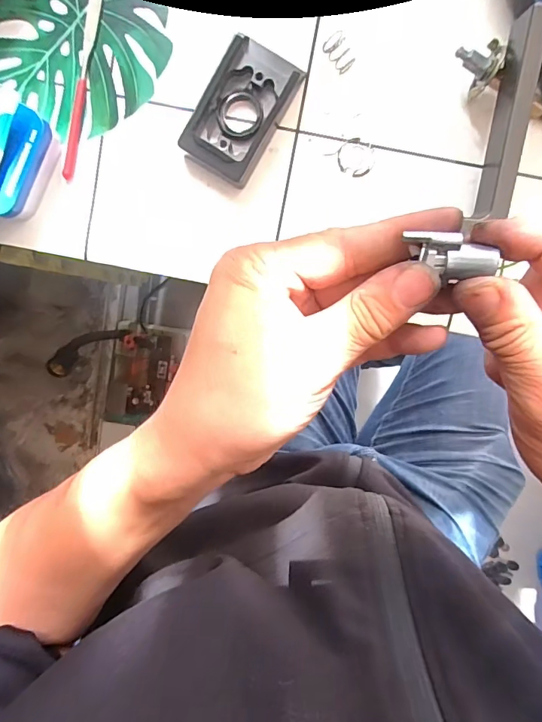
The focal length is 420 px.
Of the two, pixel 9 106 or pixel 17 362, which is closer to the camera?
pixel 9 106

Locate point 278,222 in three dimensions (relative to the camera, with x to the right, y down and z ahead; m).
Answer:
(0.005, -0.088, 0.270)

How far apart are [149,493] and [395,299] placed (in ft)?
0.40

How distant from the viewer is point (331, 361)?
15.0 cm

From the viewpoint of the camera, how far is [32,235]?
26.7cm

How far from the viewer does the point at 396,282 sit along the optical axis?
14.9 centimetres

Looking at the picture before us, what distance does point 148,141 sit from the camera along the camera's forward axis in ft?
0.87

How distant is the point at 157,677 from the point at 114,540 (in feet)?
0.20

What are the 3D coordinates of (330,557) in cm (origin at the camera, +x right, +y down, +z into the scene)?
(3.4, 11.2, 24.3)

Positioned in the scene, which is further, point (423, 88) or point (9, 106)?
point (423, 88)

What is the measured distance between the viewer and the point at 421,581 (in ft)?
0.71

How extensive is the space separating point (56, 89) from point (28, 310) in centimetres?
63.7

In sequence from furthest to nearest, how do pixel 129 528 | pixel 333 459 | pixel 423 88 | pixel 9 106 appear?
pixel 333 459
pixel 423 88
pixel 9 106
pixel 129 528

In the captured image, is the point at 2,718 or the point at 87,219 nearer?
the point at 2,718

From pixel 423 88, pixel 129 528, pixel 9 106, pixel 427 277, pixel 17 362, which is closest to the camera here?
pixel 427 277

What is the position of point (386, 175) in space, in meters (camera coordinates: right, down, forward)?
(0.072, -0.116, 0.265)

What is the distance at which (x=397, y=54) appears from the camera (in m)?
0.25

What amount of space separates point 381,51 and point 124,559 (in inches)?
12.61

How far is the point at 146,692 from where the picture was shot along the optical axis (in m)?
0.17

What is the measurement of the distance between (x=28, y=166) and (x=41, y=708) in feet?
0.88

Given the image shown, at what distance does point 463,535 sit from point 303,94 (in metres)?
0.42

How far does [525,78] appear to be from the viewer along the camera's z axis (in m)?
0.22

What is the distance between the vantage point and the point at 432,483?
0.44 meters
